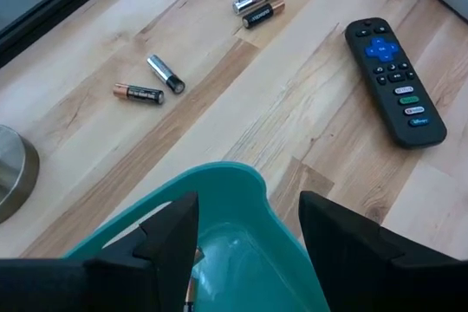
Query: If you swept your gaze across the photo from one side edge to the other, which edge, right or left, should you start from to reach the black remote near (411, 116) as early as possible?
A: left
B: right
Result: B
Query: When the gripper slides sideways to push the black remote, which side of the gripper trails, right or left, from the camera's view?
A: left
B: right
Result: A
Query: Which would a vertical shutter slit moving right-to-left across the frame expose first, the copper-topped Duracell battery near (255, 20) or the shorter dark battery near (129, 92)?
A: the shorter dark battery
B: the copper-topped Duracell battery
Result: B
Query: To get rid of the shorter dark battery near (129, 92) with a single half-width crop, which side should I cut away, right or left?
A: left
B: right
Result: A
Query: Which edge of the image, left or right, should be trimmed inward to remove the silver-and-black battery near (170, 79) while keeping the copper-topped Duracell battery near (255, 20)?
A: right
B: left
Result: B
